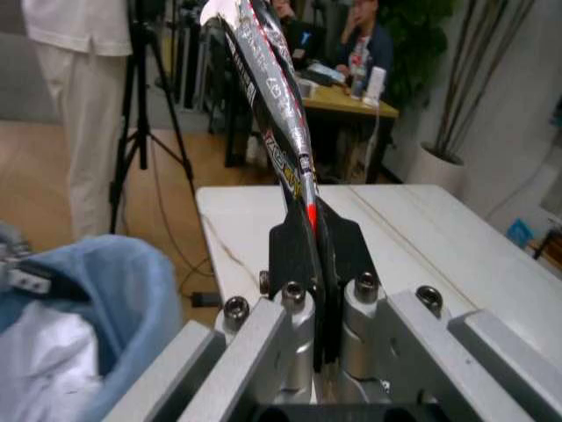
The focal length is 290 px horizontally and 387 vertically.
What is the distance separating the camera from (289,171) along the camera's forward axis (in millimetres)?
138

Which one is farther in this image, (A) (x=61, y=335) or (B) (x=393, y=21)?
(B) (x=393, y=21)

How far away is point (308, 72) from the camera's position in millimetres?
1787

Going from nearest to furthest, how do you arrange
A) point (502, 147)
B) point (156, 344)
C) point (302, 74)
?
point (156, 344) → point (302, 74) → point (502, 147)

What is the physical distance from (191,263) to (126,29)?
93.6 cm

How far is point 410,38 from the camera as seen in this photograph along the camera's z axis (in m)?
2.284

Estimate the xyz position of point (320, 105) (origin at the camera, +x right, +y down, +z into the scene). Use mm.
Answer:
(217, -420, 1472)

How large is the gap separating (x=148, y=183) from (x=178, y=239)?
0.523m

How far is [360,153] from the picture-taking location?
2.569 metres

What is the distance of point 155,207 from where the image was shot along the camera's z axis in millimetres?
1805

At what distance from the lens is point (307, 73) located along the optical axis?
5.782ft

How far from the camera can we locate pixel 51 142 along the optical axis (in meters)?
2.119

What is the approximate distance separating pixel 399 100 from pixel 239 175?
152.1 cm

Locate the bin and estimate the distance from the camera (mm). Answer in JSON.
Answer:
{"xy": [105, 291], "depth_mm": 269}

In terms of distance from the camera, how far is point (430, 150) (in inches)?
93.23

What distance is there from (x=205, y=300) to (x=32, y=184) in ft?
4.192

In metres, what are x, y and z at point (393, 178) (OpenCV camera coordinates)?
(1.210, -0.278, 2.993)

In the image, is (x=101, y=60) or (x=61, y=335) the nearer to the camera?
(x=61, y=335)
